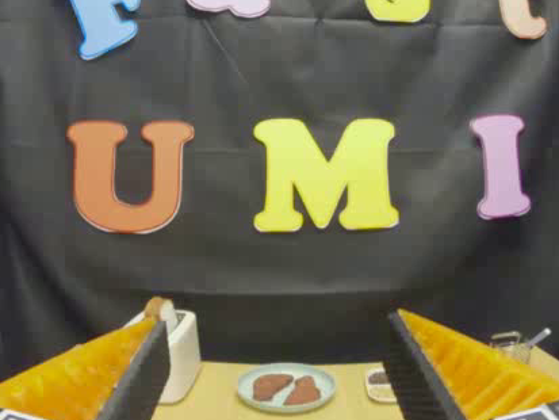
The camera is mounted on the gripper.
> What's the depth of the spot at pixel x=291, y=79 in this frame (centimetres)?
Estimated at 102.8 cm.
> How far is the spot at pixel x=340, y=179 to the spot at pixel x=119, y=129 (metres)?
The distance is about 0.546 m.
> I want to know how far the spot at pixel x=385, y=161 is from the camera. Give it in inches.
Maybe 40.7 in.
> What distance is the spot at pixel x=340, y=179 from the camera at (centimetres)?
The spot at pixel x=340, y=179 sits about 102.8 cm away.
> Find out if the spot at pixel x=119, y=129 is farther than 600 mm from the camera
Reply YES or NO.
YES
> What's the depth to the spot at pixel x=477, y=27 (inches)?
That's 40.8 in.
